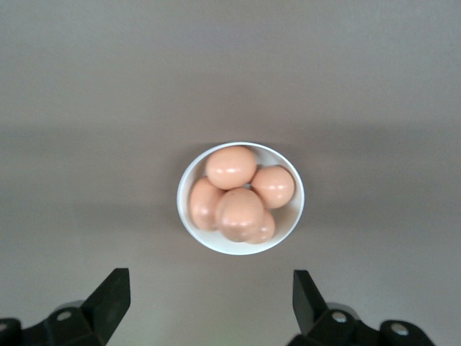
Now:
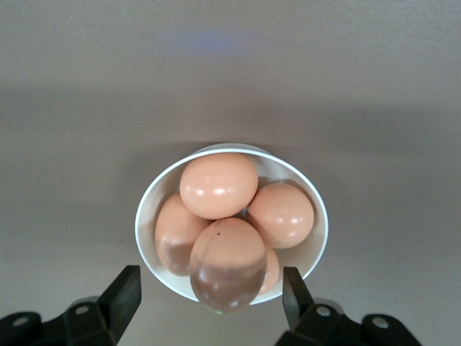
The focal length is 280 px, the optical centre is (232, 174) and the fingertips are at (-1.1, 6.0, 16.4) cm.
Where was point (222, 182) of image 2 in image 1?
[232, 165]
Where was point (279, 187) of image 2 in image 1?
[271, 168]
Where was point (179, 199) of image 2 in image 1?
[205, 179]
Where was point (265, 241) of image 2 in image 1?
[262, 201]
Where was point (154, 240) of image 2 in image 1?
[190, 208]
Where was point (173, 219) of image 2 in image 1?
[202, 192]
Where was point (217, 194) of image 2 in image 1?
[230, 172]
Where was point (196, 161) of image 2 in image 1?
[215, 152]
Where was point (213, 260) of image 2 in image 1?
[230, 209]
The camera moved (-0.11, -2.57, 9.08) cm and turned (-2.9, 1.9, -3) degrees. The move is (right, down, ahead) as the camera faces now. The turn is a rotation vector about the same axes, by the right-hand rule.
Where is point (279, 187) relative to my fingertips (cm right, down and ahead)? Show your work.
In image 1: (271, 168)
Lens distortion: small
With the camera's turn undone = (271, 168) rotated by (2.9, -1.9, 3) degrees = (262, 156)
Shift in y = 156 − 187 = -31 px
Pixels from centre = 156 − 174 = -18 px
Depth = (focal length × move down − pixels from centre × move ahead) ÷ shift = (280 × (-2.57) − (-18) × 9.08) ÷ (-31) = (-719.6 − (-163.44)) ÷ (-31) = -556.16 ÷ (-31) = 17.9 cm
Right of the camera = (x − centre x) × depth ÷ focal length = (279 − 232) × 17.9 ÷ 280 = 3.0 cm
Down from the camera = (y − centre y) × depth ÷ focal length = (187 − 174) × 17.9 ÷ 280 = 0.8 cm
From the fingertips = (right, down, depth) − fingertips = (3.0, 0.8, 17.9) − (-1.1, 6.0, 16.4) = (4.1, -5.2, 1.5) cm
Would the fingertips close on that exact spot? no
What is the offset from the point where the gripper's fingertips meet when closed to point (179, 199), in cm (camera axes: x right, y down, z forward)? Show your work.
In image 1: (205, 179)
Lens distortion: small
With the camera's turn undone = (205, 179) rotated by (2.9, -1.9, 3) degrees = (196, 163)
Shift in y = 163 − 199 = -36 px
Pixels from centre = 163 − 174 = -11 px
Depth = (focal length × move down − pixels from centre × move ahead) ÷ shift = (280 × (-2.57) − (-11) × 9.08) ÷ (-36) = (-719.6 − (-99.88)) ÷ (-36) = -619.72 ÷ (-36) = 17.2 cm
Right of the camera = (x − centre x) × depth ÷ focal length = (179 − 232) × 17.2 ÷ 280 = -3.3 cm
Down from the camera = (y − centre y) × depth ÷ focal length = (199 − 174) × 17.2 ÷ 280 = 1.5 cm
From the fingertips = (right, down, depth) − fingertips = (-3.3, 1.5, 17.2) − (-1.1, 6.0, 16.4) = (-2.2, -4.5, 0.8) cm
Would the fingertips close on that exact spot? no
